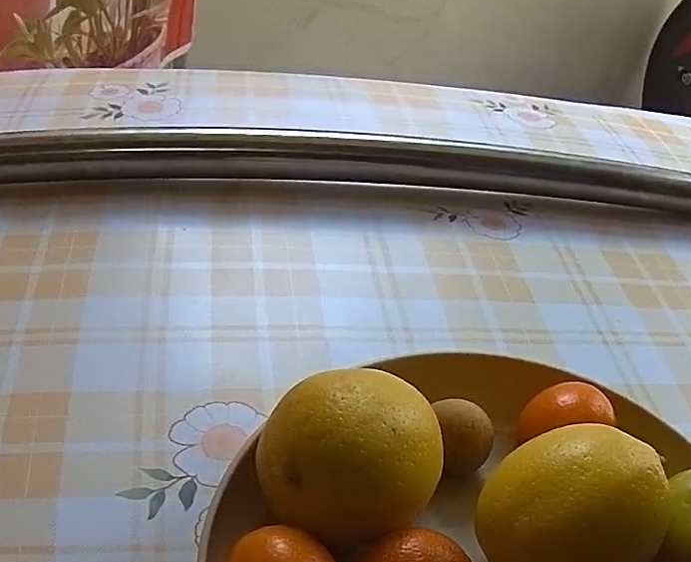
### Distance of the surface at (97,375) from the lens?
Around 26.7 centimeters

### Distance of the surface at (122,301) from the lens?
Around 30.0 centimeters

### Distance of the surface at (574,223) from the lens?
Around 40.2 centimeters

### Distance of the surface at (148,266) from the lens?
Around 32.0 centimeters

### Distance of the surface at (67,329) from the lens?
Around 28.3 centimeters

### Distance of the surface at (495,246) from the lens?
Around 37.1 centimeters

